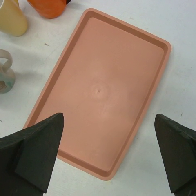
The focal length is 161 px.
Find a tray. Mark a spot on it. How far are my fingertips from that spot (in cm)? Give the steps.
Where the fingertips would meet: pixel (109, 117), depth ≈ 14.9 cm
Tray: pixel (100, 90), depth ≈ 37.8 cm
Ahead = object depth - fingertip depth = 37.8 - 14.9 = 22.9 cm
Right of the fingertips ≈ -2.3 cm
Down from the fingertips ≈ -3.6 cm
Straight-line distance = √(ahead² + right² + down²) = √(22.9² + (-2.3)² + (-3.6)²) = 23.3 cm
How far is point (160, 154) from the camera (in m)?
0.364
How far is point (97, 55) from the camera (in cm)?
38.8
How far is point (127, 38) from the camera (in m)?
0.388
